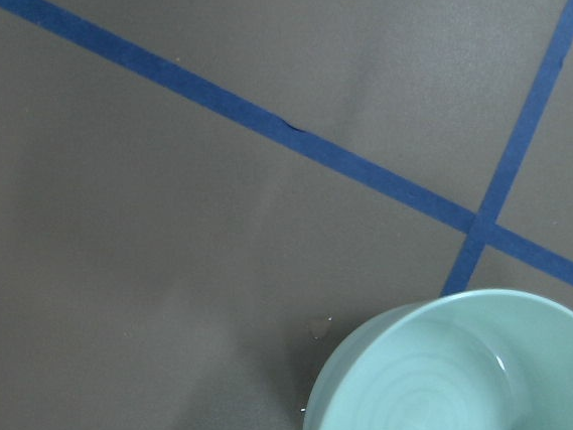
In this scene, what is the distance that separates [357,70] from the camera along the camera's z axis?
7.70 inches

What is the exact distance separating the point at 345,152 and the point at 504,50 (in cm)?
8.3

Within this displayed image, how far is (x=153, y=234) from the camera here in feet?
0.614

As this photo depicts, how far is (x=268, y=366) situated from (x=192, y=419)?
0.038 meters

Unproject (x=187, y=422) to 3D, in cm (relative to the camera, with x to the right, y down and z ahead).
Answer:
(-4.1, 8.6, 19.3)

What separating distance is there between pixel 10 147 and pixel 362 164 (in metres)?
0.140

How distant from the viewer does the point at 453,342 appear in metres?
0.197

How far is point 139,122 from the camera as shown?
0.184m

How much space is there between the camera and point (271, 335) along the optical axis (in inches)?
7.70

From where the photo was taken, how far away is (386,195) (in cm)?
20.0

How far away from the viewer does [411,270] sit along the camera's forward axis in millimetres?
203

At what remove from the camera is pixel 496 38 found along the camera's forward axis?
203mm

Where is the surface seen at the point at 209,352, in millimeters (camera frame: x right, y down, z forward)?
(-32, 57, 192)

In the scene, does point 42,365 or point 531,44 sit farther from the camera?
point 531,44

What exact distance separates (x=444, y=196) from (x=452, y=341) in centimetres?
6.1

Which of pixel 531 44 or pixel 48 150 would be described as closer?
pixel 48 150

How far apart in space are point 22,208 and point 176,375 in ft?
0.296

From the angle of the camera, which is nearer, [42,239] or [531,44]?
[42,239]

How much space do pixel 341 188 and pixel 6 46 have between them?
14.2cm

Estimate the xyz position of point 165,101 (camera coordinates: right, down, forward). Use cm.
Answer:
(-4.8, -4.5, 18.5)

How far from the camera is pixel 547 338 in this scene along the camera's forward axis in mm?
181
